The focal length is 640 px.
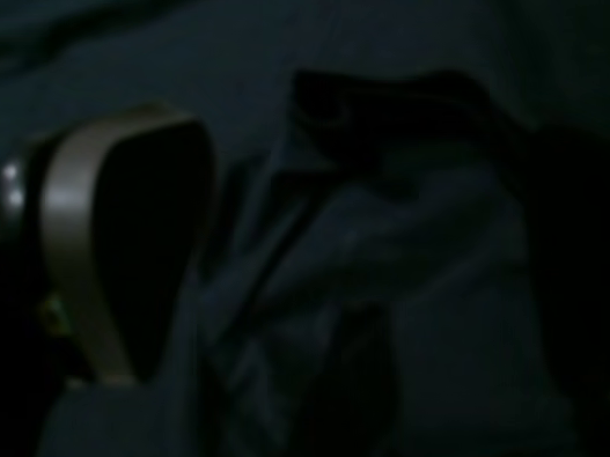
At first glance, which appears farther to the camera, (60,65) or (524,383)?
(60,65)

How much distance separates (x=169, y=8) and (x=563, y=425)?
0.243 m

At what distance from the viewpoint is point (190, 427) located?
0.720 feet

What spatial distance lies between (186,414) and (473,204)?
4.92 inches

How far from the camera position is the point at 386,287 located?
0.732ft

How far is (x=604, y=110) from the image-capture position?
23.7cm

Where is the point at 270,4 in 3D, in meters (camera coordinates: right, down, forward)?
(-0.016, -0.104, 0.291)

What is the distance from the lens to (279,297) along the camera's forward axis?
0.229 metres

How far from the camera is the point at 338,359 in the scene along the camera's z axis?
0.218 metres

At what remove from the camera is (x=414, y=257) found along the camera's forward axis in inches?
8.83

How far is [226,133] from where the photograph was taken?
0.872 ft

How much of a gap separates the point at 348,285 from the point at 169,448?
0.081 m

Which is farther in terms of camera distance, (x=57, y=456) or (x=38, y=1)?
(x=38, y=1)

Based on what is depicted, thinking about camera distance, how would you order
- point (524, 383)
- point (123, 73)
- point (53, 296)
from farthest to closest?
point (123, 73) > point (524, 383) > point (53, 296)

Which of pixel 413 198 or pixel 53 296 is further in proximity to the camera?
pixel 413 198

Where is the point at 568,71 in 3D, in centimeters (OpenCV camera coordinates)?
(10.7, -6.3, 24.7)

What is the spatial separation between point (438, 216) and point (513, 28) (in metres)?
0.097

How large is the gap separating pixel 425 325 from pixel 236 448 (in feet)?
0.244

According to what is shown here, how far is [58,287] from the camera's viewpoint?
7.5 cm

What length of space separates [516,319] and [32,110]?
226 millimetres

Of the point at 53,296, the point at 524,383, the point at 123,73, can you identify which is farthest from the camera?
the point at 123,73

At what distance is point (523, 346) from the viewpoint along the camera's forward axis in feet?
0.679

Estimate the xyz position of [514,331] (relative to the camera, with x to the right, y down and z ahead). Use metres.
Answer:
(0.070, 0.034, 0.210)
